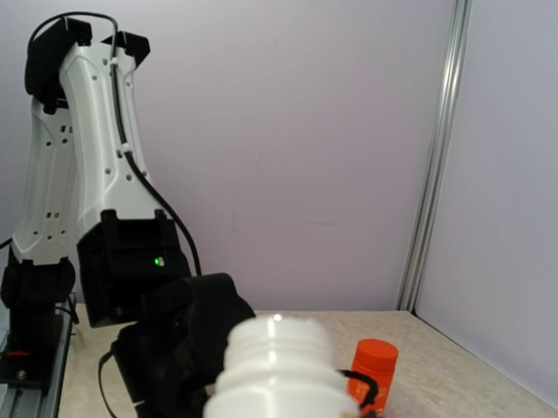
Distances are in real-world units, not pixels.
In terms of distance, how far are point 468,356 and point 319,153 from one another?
0.493 meters

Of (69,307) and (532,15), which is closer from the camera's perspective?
(69,307)

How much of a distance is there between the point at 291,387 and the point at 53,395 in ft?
1.656

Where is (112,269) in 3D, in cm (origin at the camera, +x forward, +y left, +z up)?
(30.0, 11.4, -4.2)

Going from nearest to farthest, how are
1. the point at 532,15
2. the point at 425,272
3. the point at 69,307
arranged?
1. the point at 69,307
2. the point at 532,15
3. the point at 425,272

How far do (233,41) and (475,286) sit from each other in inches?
26.69

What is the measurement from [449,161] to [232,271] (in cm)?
54.0

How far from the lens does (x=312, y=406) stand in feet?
0.258

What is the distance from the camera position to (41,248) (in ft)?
1.614

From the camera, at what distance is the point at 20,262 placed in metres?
0.491

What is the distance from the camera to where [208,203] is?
843 mm

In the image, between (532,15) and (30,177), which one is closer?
(30,177)

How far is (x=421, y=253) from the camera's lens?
101.4 centimetres

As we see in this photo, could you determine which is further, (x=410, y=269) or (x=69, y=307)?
(x=410, y=269)

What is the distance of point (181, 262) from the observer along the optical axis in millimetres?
346

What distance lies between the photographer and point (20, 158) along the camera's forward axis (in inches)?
28.21

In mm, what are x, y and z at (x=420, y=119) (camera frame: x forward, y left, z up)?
(968, -330, 202)

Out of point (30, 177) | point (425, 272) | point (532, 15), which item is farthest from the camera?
point (425, 272)

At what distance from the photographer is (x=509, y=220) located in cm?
78.9

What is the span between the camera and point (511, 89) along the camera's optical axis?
2.641ft

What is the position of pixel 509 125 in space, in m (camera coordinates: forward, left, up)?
(0.806, -0.462, 0.164)

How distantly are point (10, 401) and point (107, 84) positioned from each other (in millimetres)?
368

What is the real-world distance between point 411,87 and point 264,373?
0.961 meters
